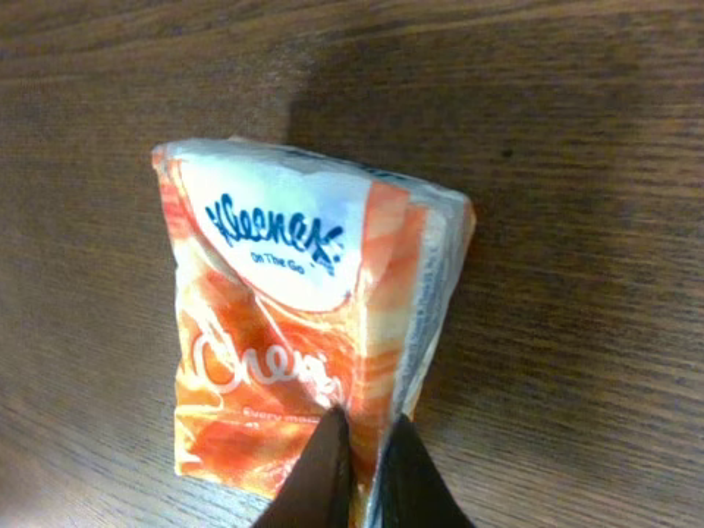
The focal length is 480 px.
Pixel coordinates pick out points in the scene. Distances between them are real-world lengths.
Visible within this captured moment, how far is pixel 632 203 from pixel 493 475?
0.060 metres

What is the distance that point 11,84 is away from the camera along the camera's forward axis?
0.533 feet

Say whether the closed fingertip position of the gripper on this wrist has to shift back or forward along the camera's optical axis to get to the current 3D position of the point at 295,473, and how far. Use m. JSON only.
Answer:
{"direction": "back", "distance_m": 0.027}

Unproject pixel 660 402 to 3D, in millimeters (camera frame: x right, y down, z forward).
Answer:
(51, 23, 76)

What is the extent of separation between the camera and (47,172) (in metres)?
0.163

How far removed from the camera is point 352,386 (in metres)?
0.078

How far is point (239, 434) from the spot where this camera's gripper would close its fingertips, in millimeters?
25

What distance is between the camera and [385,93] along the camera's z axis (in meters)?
0.089

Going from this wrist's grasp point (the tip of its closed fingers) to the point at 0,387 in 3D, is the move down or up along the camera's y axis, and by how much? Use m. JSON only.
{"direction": "down", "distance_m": 0.027}

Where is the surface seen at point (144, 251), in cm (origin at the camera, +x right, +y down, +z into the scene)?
(-6.2, -0.4, 14.4)

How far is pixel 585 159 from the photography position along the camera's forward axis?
0.073 m

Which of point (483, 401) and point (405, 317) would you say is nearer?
point (405, 317)

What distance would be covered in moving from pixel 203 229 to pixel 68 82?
3.84 inches

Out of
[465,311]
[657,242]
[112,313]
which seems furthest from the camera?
[112,313]

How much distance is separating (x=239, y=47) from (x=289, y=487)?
0.090 m

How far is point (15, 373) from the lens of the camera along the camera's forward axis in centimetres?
22.4

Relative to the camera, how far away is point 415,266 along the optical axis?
71 millimetres

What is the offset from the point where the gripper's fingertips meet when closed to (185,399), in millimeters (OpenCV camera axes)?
(-37, -6, 5)

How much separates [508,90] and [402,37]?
2.2cm

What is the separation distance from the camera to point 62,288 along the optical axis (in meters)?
0.178

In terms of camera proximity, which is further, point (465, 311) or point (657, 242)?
point (465, 311)

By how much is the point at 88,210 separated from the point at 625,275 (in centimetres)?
15.3

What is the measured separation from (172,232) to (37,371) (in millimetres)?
167

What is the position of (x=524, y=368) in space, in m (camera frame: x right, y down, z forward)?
(0.032, 0.019, 0.087)

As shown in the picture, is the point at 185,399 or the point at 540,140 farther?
the point at 185,399

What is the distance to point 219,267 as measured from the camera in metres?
0.087

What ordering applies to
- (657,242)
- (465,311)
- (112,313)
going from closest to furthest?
(657,242) < (465,311) < (112,313)
